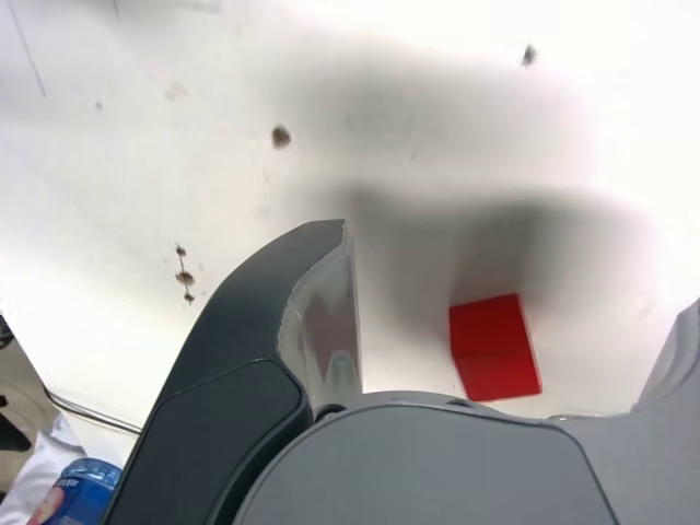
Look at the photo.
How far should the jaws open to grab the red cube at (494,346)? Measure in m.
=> approximately 0.038 metres
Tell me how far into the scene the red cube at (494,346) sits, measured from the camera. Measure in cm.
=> approximately 20.9 centimetres
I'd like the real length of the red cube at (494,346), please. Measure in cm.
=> approximately 5.4 centimetres
